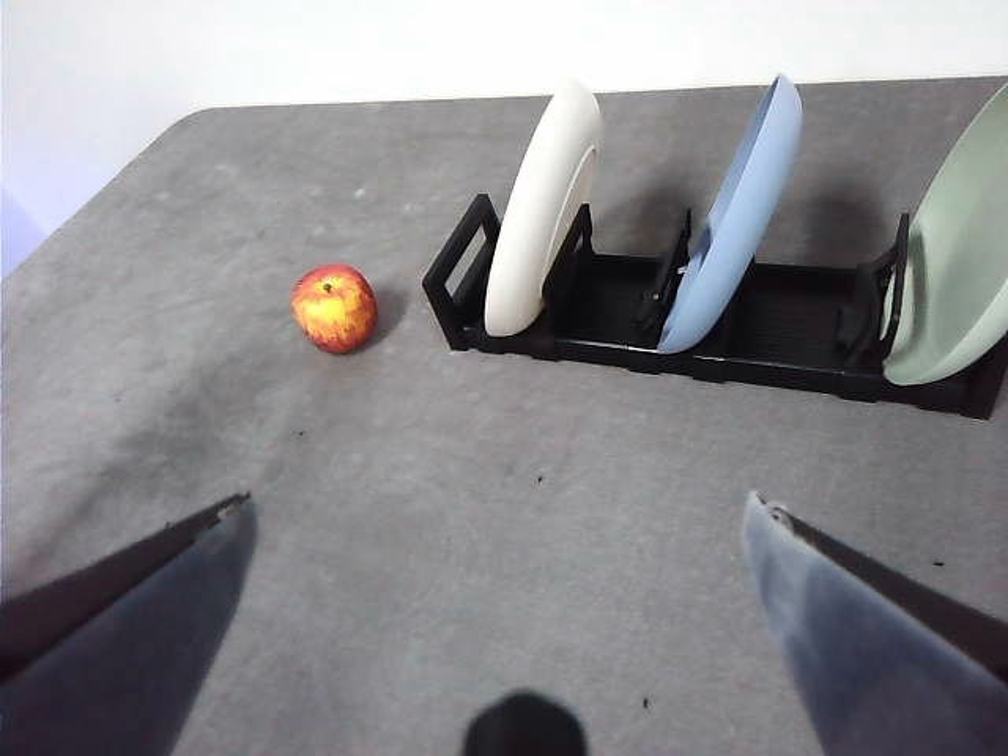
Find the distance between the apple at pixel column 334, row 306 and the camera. Roughly 595 millimeters.
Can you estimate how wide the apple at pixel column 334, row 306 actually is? It measures about 68 millimeters.
